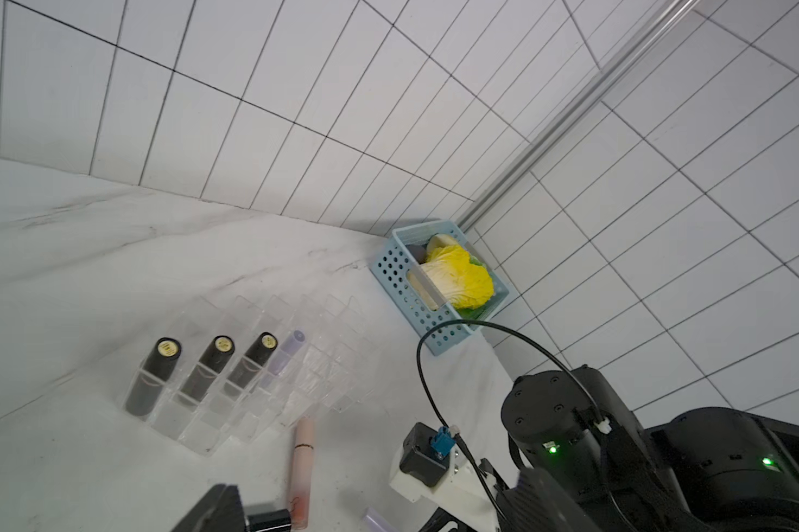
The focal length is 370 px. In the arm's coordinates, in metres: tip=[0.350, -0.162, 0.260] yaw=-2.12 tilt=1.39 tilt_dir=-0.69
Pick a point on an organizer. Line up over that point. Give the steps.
Organizer: at (323, 373)
Spot straight below the gripper: below the image
Error right in the image: about 0.118 m
Error up in the image: about 0.236 m
Image right, in the arm's axes = (cos(yaw), sin(yaw)) = (cos(-2.12), sin(-2.12)) = (-0.522, -0.853)
Image up, in the arm's axes = (-sin(yaw), cos(yaw)) = (0.853, -0.522)
Move = error right * image right + error up * image up = 0.118 * (-0.522, -0.853) + 0.236 * (0.853, -0.522) = (0.140, -0.224) m
Goal = tip + move = (0.350, -0.162) + (0.140, -0.224) = (0.490, -0.386) m
Distance to move = sqrt(0.140^2 + (-0.224)^2) = 0.264 m
Lined up before moving (within 0.02 m)? 0.264 >= 0.02, so no
